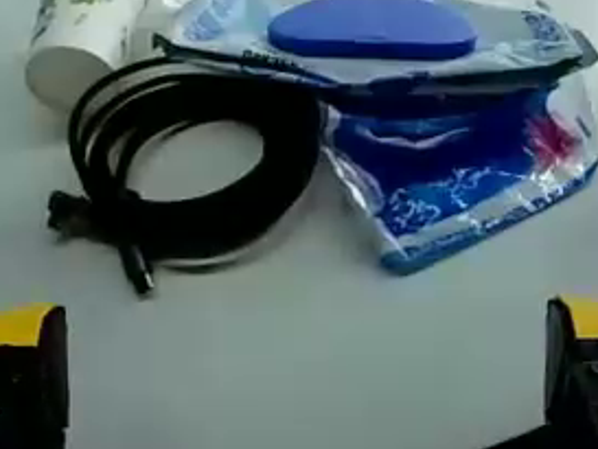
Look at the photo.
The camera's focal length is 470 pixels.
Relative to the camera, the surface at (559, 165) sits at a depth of 20.4cm.
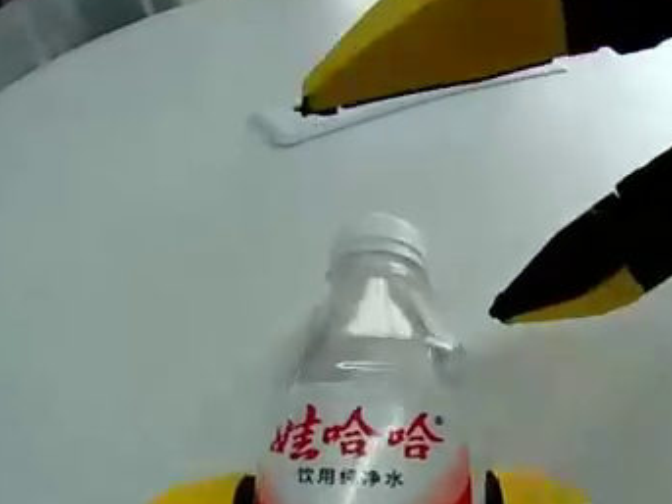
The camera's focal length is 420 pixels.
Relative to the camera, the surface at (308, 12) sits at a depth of 46.3cm.
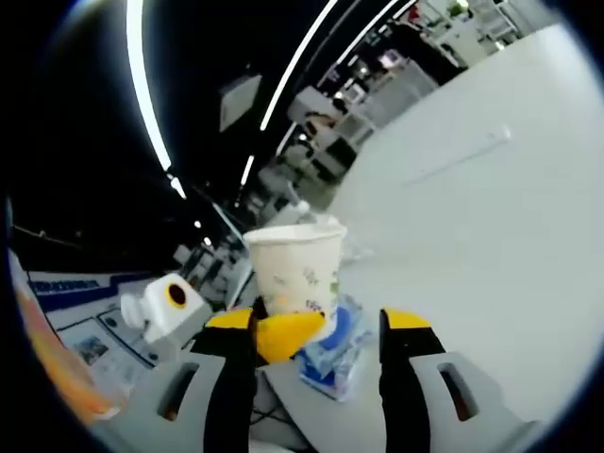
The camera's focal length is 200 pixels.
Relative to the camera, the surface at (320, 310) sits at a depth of 12.2cm.
